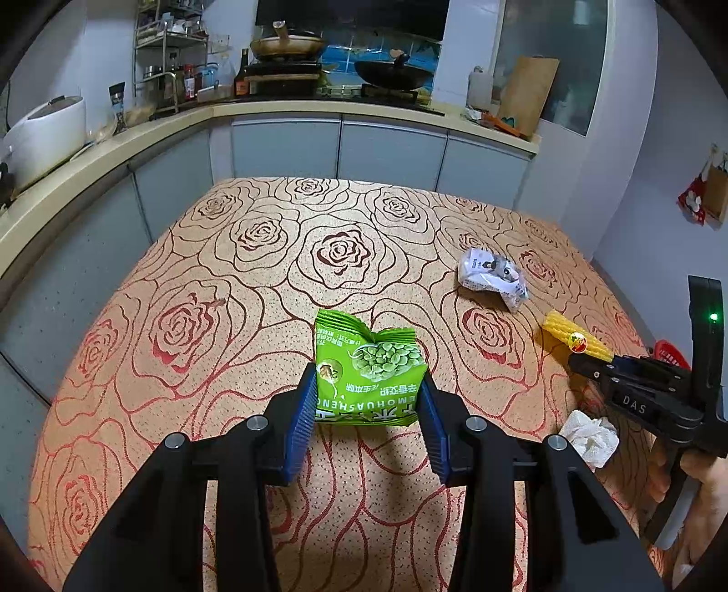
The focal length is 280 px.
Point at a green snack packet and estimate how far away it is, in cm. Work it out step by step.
Location: (370, 375)
Opposite edges: (316, 367), (426, 368)
Size in pixels = √((426 − 316)² + (368 − 367)²) = 110 px
Physical size ≈ 4.5 cm
Distance = focal length × physical size / size in pixels = 280 × 4.5 / 110 = 11.5 cm
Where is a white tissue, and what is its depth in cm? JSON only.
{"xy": [587, 430], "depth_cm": 12.7}
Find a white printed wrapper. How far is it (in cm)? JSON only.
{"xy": [481, 270], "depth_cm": 24.1}
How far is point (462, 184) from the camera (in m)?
0.94
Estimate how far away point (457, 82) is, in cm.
106.2
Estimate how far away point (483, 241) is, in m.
0.35
